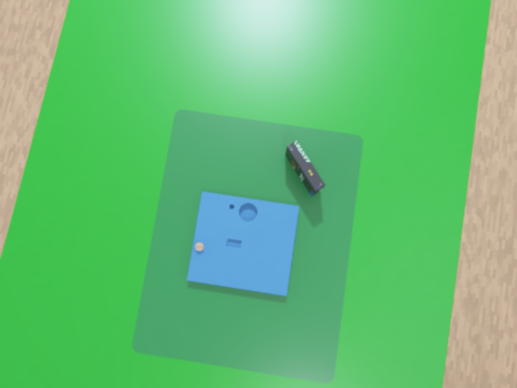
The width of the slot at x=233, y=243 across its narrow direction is 0.012 metres.
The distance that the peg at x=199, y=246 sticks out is 0.007 metres.
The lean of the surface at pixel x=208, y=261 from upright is 90°.
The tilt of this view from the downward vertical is 8°.
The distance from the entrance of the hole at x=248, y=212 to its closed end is 0.011 metres.
